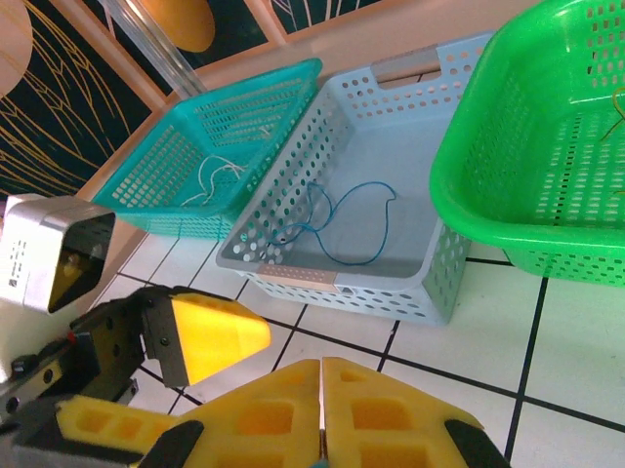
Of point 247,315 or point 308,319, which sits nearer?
point 247,315

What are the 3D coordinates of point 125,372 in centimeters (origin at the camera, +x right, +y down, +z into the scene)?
(-10.3, 7.4, 21.1)

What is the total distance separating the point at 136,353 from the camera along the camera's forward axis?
22.2 cm

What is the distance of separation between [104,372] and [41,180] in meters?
0.563

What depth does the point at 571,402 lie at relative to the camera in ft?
0.759

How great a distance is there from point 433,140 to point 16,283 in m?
0.404

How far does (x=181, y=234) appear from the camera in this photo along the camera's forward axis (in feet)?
1.853

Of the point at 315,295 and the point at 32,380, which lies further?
the point at 315,295

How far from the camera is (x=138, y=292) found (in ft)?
0.767

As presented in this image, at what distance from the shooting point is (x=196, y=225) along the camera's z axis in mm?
484

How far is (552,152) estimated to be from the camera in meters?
0.344

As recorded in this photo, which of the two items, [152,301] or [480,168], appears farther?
[480,168]

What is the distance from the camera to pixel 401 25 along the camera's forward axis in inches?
19.57

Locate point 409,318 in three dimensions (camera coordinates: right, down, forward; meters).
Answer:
(0.077, 0.064, 0.306)

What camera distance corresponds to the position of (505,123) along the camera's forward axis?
0.321m

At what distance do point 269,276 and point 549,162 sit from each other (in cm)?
26.5

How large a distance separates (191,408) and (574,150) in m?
0.427

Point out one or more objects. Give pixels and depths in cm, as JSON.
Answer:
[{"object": "bright green basket", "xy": [459, 204], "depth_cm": 24.6}, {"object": "pale blue-grey basket", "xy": [283, 194], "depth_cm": 43.1}, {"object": "teal basket", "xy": [254, 107], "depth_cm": 59.5}]
